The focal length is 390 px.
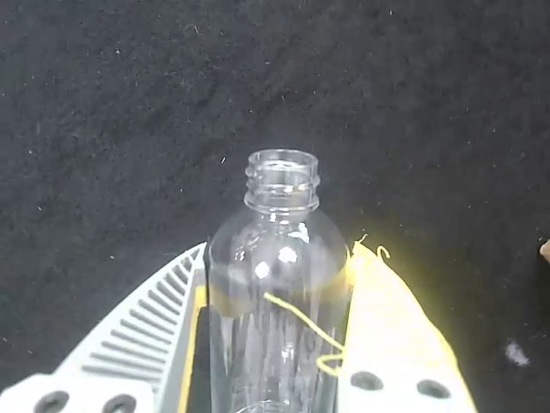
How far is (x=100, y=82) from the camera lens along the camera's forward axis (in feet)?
0.642

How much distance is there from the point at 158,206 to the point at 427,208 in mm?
133

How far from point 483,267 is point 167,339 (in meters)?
0.165

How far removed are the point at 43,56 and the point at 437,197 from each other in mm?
209

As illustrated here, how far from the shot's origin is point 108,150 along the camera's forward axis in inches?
7.63

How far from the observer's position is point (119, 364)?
8.2 centimetres

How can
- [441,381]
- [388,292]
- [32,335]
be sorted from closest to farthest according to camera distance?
[441,381]
[388,292]
[32,335]

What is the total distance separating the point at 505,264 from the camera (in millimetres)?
193

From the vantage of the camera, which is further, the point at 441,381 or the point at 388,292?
the point at 388,292

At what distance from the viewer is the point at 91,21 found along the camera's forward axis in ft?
0.647

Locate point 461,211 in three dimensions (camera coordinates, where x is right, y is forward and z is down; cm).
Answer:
(9.7, 19.4, 0.5)

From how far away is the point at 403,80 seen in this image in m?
0.197

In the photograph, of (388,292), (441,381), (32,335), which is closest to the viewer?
(441,381)

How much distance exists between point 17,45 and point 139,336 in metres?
0.180

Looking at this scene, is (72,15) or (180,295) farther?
(72,15)

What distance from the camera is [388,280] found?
0.111m

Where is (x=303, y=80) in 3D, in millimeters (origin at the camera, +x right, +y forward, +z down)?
(19, 196, -61)

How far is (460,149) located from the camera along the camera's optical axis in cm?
19.6

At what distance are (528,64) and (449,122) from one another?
51 mm

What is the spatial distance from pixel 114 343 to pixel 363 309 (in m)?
0.060

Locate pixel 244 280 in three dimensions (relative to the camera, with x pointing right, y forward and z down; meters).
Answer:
(-0.006, 0.110, 0.022)

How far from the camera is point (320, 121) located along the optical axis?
195 mm
